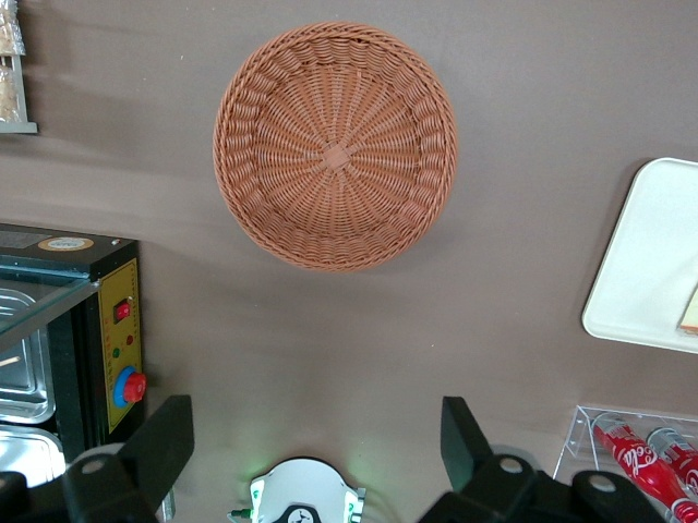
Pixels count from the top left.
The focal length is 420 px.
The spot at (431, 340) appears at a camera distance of 64.9 centimeters.
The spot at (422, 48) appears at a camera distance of 51.9 centimeters.
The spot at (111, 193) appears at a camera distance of 58.5 centimeters.
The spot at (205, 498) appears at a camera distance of 76.1 centimeters.
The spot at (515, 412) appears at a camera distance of 68.8 centimeters.
